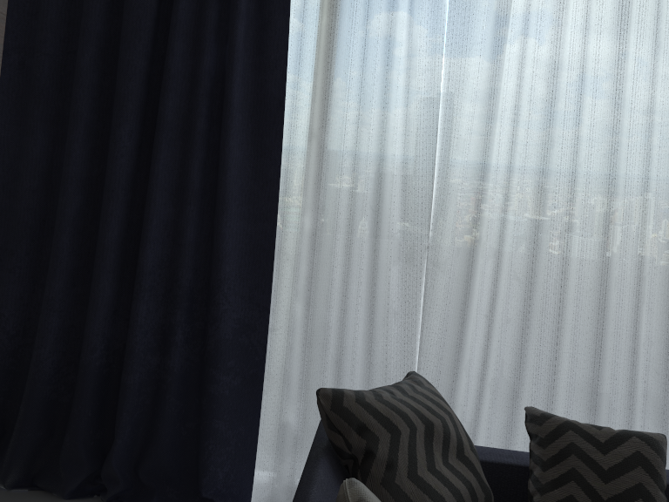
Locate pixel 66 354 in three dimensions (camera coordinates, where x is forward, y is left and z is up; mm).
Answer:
(3123, 1095, -422)

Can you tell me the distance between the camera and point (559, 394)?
304 centimetres

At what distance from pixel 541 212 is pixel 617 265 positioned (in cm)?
36

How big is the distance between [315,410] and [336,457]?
1071mm

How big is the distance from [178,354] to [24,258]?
74cm

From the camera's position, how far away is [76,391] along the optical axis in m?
3.04

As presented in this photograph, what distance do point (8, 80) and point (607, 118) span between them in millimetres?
2396

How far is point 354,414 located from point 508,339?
123cm

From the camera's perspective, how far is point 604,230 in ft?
9.75

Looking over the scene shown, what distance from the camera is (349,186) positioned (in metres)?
3.06

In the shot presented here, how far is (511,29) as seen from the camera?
10.0ft

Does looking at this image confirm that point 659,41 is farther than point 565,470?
Yes

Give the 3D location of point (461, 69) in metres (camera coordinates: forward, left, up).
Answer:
(3.02, -0.50, 0.72)

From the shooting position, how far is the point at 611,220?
9.72ft

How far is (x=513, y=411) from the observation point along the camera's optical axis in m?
3.02

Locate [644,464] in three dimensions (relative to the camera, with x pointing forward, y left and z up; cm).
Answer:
(229, -88, -61)

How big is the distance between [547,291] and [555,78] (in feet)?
2.69

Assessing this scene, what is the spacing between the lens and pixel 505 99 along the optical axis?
3.06m

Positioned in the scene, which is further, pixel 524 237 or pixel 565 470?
pixel 524 237

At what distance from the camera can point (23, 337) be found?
3127 millimetres
